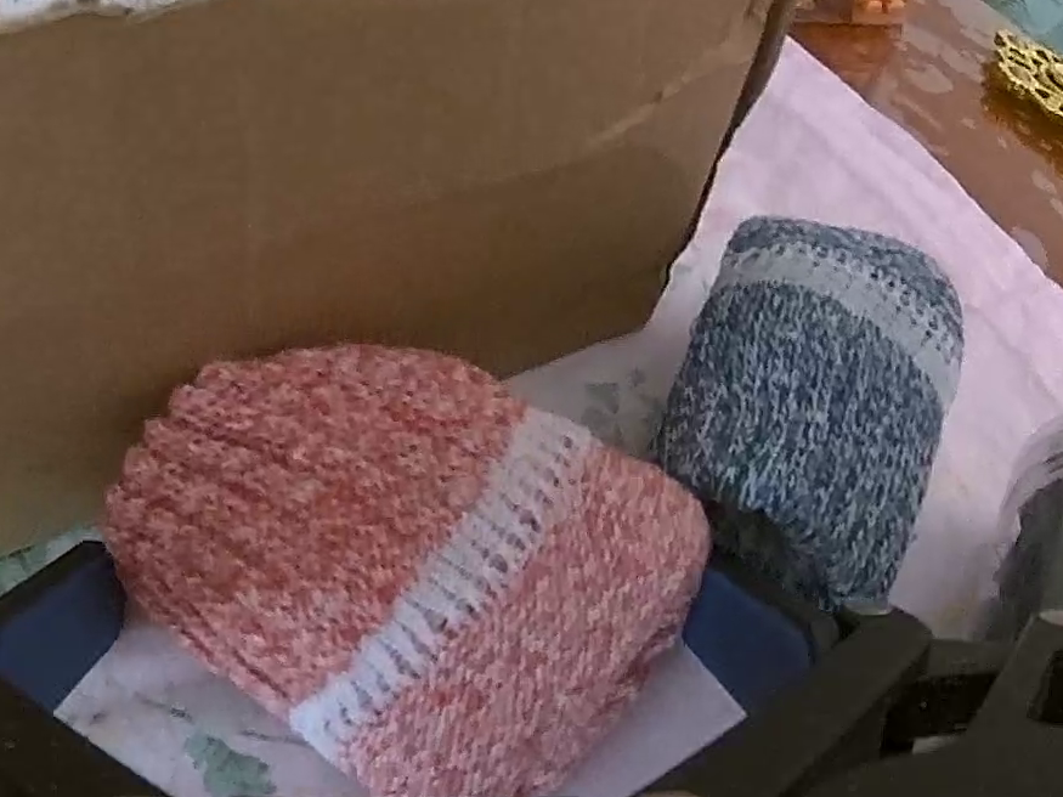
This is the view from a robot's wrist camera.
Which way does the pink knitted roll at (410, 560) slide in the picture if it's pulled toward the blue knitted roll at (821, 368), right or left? right
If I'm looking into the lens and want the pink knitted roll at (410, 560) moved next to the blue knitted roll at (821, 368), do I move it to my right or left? left
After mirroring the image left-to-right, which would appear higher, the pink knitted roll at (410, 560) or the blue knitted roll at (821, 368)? the blue knitted roll
